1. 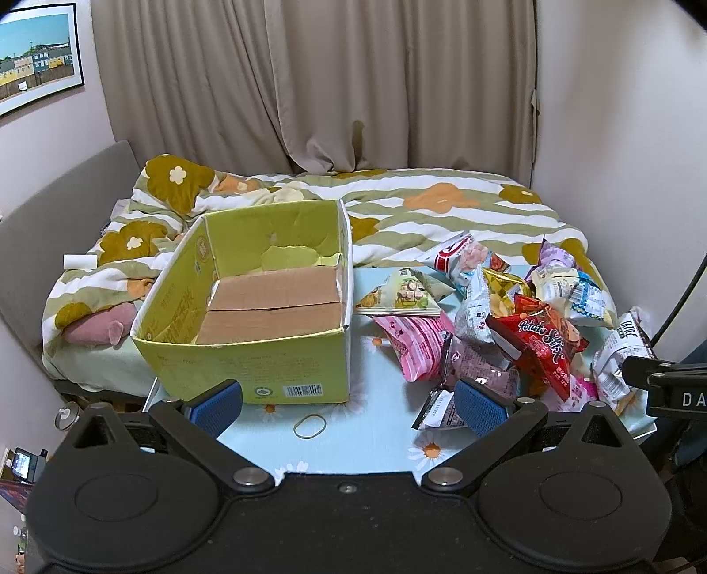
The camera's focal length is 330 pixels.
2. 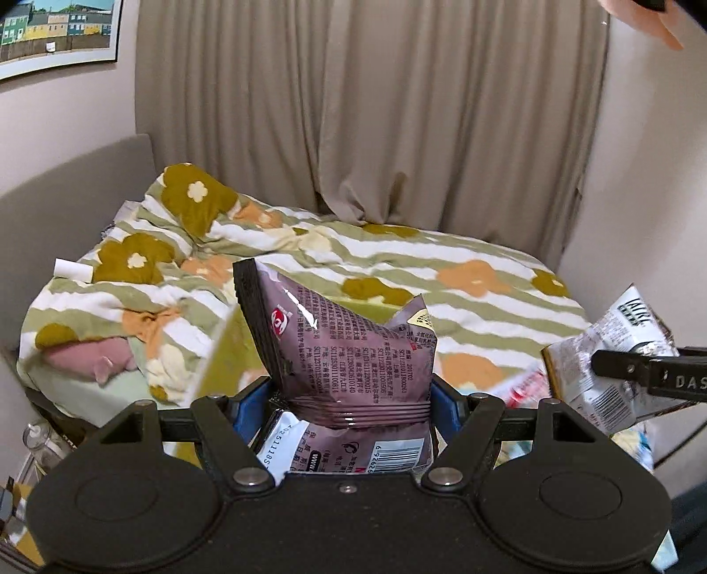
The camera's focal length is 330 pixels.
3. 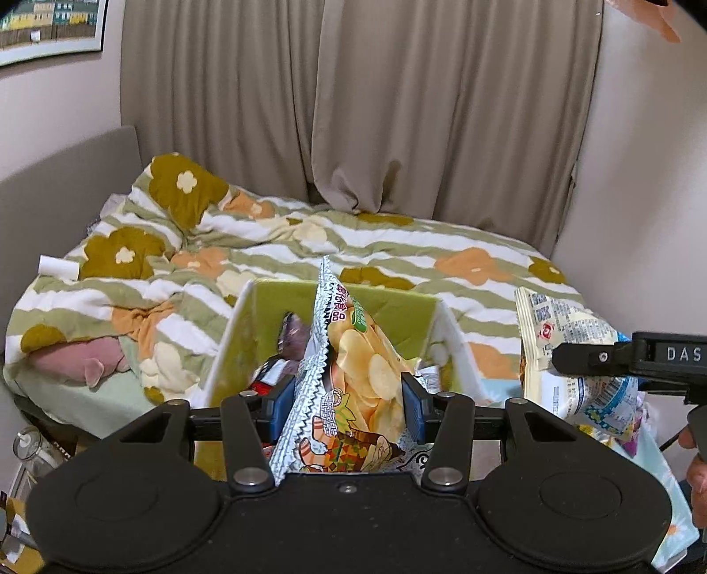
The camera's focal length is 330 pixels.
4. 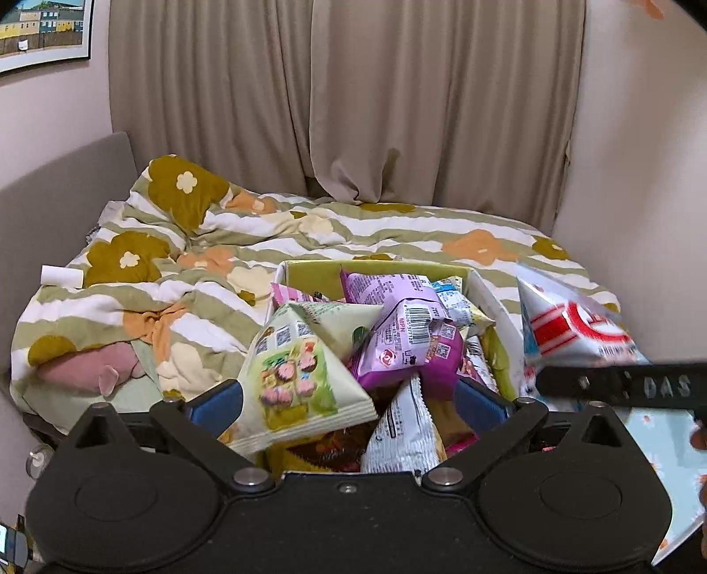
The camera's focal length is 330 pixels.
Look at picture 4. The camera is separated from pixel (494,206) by 148 cm.
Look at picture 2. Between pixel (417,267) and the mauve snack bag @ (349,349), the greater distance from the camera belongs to pixel (417,267).
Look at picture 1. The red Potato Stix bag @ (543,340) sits 30 cm from the camera.
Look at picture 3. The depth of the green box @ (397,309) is 43 cm.
